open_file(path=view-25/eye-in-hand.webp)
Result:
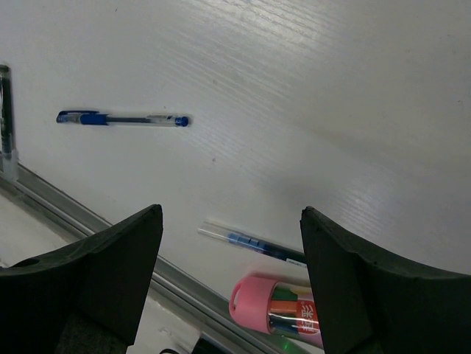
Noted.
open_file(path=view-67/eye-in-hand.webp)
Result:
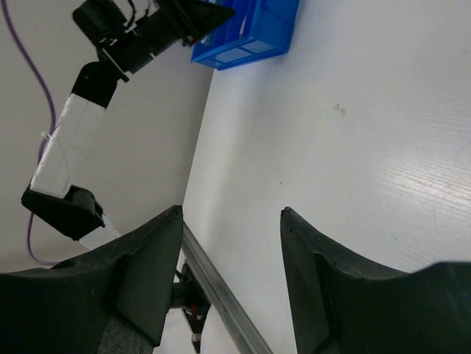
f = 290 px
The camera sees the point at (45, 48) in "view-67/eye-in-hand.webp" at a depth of 71.4 cm.
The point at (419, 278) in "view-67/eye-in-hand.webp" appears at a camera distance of 3.7 cm.
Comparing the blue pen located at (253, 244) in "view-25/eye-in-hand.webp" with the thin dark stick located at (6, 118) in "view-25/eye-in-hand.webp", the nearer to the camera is the blue pen.
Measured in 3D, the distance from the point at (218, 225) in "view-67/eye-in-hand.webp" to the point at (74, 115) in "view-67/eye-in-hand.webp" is 37.5 cm.
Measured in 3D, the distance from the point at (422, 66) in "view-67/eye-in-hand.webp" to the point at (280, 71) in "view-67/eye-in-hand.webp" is 28.1 cm.
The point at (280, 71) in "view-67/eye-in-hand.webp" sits 54.8 cm from the camera.
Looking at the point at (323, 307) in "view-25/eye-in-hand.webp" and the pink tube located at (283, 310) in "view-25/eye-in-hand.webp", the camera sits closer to the point at (323, 307) in "view-25/eye-in-hand.webp".
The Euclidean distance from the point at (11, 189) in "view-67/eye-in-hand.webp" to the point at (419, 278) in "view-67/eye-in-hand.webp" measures 96.3 cm.
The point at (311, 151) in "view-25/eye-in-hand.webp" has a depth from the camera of 20.6 cm.
